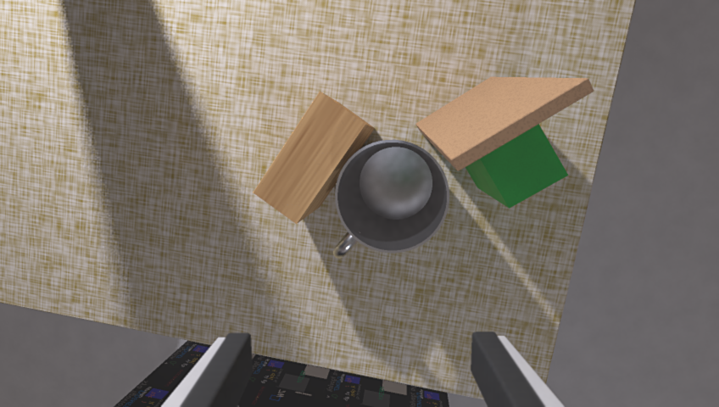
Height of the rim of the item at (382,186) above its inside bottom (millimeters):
105 millimetres
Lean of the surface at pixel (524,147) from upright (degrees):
90°
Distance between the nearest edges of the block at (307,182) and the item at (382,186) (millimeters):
6 millimetres
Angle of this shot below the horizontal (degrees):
80°
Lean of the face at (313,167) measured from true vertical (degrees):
90°
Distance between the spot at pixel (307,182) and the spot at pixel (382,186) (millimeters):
102 millimetres
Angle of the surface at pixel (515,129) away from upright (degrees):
80°
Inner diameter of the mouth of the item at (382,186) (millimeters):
79 millimetres
